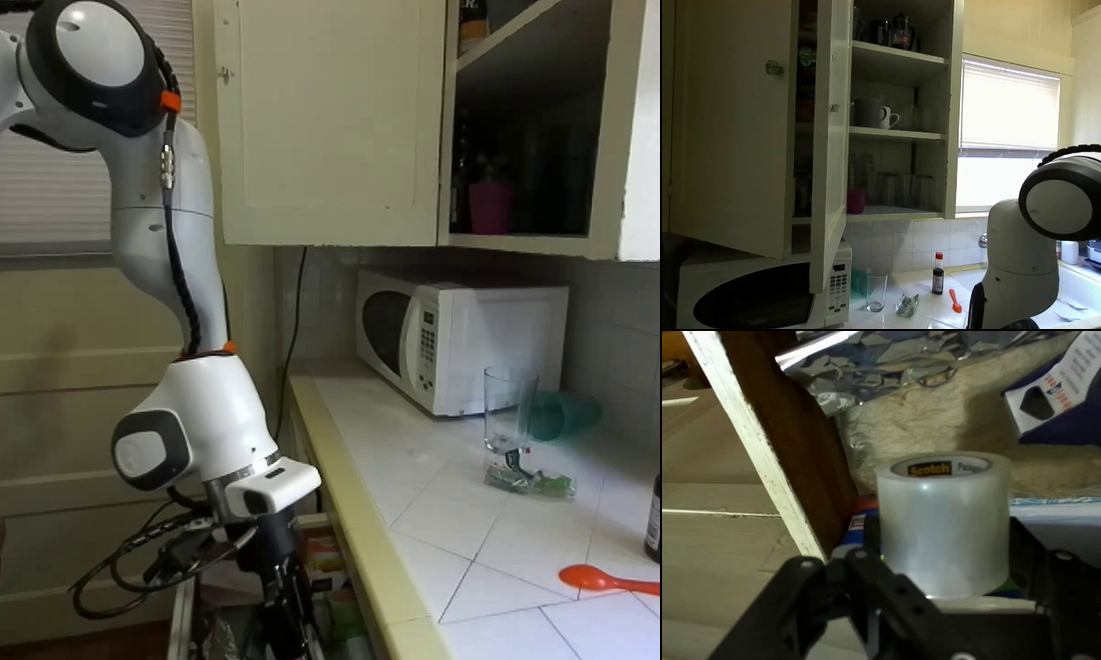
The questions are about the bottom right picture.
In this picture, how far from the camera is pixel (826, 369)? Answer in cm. 21.3 centimeters
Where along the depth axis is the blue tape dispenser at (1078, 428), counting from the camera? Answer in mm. 169 millimeters
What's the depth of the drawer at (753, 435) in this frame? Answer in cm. 20.1 centimeters
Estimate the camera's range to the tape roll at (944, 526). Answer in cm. 13.3 centimeters
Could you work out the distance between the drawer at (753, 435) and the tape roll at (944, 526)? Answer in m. 0.130 meters
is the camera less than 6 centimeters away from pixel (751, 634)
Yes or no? No
